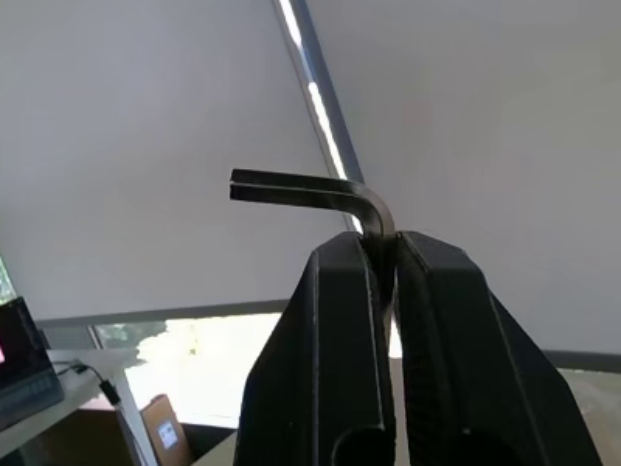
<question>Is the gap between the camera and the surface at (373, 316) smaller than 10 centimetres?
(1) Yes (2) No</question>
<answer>(1) Yes</answer>
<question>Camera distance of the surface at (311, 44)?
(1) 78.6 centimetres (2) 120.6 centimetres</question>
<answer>(1) 78.6 centimetres</answer>
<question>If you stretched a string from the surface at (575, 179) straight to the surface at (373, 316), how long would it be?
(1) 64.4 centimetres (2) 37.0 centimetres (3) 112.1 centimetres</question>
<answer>(1) 64.4 centimetres</answer>
